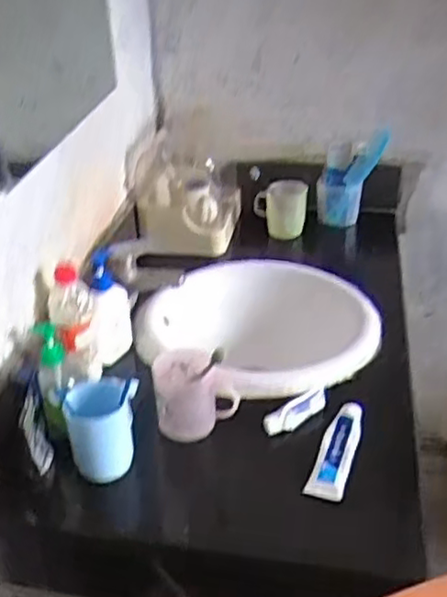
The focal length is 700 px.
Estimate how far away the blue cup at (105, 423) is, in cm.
91.2
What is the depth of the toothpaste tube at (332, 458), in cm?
90.9
